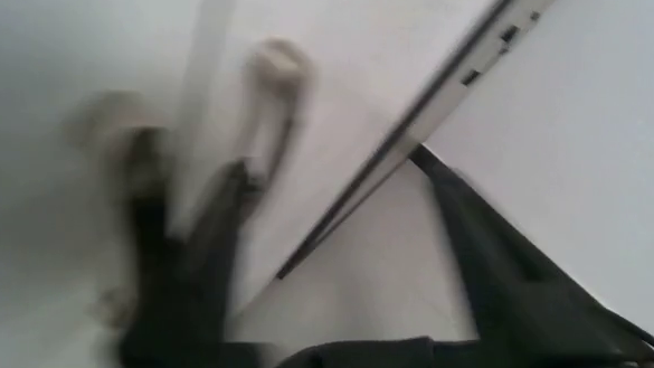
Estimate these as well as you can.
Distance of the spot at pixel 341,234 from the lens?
0.933 metres
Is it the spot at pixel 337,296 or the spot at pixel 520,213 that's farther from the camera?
The spot at pixel 520,213
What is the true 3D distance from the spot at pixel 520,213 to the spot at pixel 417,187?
0.300 metres
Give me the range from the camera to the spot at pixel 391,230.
1.022 metres
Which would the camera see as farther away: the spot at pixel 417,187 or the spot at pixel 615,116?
The spot at pixel 417,187
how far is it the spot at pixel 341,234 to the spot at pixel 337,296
0.166 metres
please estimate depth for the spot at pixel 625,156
0.850 metres
